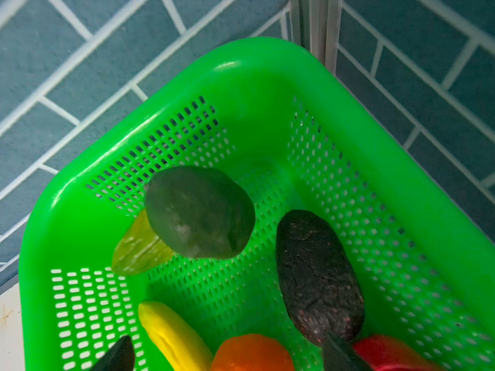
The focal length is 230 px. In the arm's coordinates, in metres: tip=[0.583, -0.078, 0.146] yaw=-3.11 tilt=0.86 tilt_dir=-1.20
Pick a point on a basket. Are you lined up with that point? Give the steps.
Basket: at (245, 71)
Where the gripper would land, going straight down: (271, 318)
Gap right in the picture: about 0.009 m (as if seen from straight overhead; perspective puts the point's pixel left of the landing spot)
Gap up in the picture: about 0.162 m
Picture right, in the arm's axes = (cos(yaw), sin(yaw)) = (cos(-3.11), sin(-3.11)) = (-1.000, -0.032)
Picture up, in the arm's axes = (-sin(yaw), cos(yaw)) = (0.032, -1.000)
Move = gap right * picture right + gap up * picture up = 0.009 * (-1.000, -0.032) + 0.162 * (0.032, -1.000) = (-0.004, -0.162) m
Goal = tip + move = (0.583, -0.078) + (-0.004, -0.162) = (0.579, -0.240) m
Length of the move = sqrt((-0.004)^2 + (-0.162)^2) = 0.162 m
Lined up (within 0.02 m)? 0.162 >= 0.02, so no
